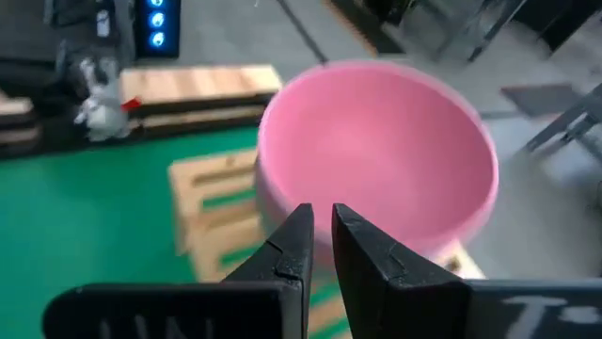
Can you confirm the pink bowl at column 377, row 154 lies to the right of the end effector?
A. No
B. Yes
B

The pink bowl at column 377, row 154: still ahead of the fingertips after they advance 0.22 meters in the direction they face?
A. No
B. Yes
A

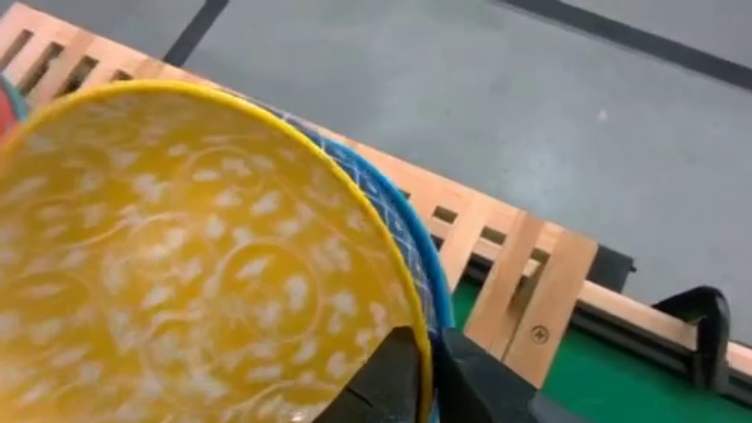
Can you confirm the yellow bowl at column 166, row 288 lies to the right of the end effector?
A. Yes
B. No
B

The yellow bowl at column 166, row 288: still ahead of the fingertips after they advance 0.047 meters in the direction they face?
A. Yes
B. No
B

